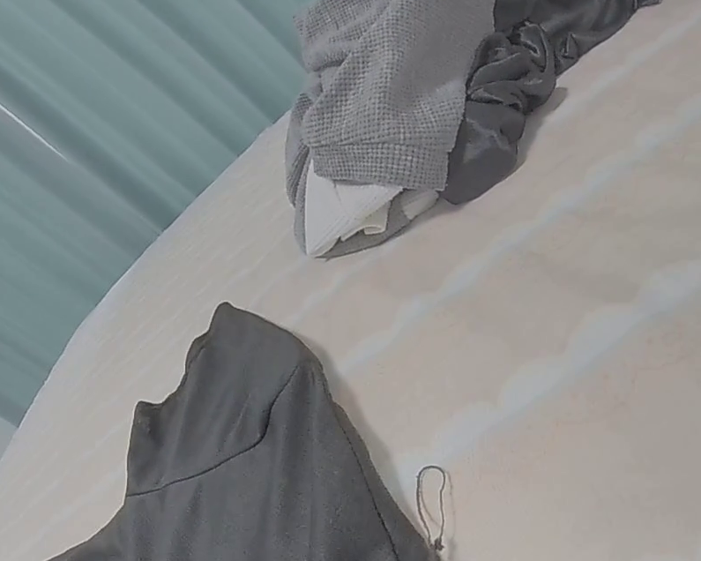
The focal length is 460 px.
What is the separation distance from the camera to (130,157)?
1449mm

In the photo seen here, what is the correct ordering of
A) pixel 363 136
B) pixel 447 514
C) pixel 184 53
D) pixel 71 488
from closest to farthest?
pixel 447 514
pixel 363 136
pixel 71 488
pixel 184 53

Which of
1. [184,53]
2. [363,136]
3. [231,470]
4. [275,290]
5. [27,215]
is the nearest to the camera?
[231,470]

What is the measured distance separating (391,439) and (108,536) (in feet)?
0.73

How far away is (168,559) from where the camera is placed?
18.4 cm

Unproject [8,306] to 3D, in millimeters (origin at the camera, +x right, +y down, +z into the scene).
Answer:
(-1490, 44, 1696)

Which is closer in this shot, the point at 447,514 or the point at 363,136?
the point at 447,514

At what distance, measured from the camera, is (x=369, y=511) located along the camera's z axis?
0.13 meters

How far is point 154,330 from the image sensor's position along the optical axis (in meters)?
0.57

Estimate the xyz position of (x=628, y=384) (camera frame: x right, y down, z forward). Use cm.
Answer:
(8.5, 2.7, 12.6)

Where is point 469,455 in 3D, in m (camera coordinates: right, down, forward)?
(0.041, 0.057, 0.145)

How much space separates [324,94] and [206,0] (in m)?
1.27

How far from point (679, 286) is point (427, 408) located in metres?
0.10

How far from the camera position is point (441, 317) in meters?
0.21

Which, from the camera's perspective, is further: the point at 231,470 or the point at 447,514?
the point at 231,470

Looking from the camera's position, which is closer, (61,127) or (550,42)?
(550,42)

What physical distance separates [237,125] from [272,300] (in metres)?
1.23

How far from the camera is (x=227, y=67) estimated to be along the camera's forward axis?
4.392 feet

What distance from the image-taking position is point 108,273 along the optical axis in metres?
1.66

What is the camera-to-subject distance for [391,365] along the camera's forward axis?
0.20 meters

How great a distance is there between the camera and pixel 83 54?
1258mm

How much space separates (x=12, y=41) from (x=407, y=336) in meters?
1.67

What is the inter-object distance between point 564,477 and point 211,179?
1541 millimetres
